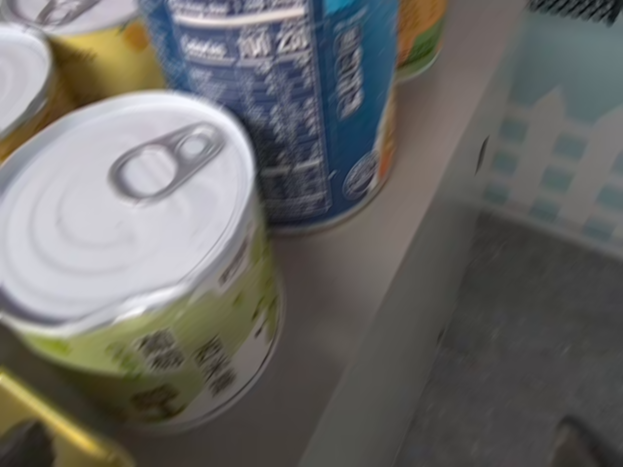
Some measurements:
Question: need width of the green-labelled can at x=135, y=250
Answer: A gripper closing on the green-labelled can at x=135, y=250 needs an opening of about 9.3 cm.

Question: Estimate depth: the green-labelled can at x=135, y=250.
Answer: The image puts the green-labelled can at x=135, y=250 at a depth of 12.3 cm.

